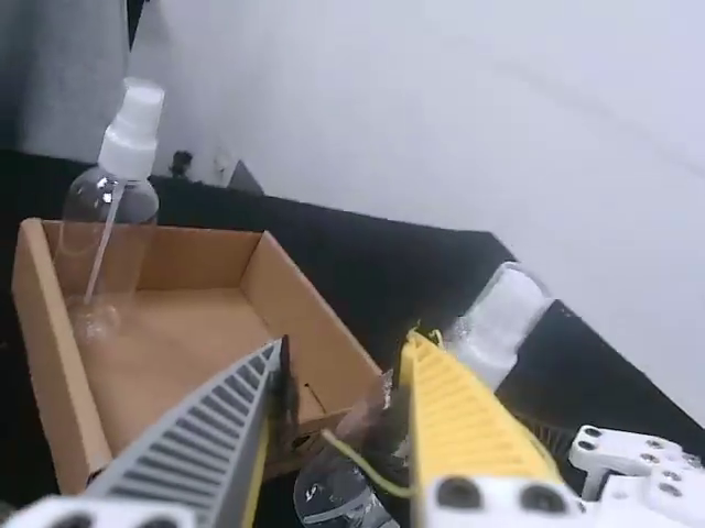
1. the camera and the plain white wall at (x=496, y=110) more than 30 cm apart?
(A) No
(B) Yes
B
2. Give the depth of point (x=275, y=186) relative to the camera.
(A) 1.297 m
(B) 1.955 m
A
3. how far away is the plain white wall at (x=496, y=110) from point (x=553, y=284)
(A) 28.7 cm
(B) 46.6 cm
A
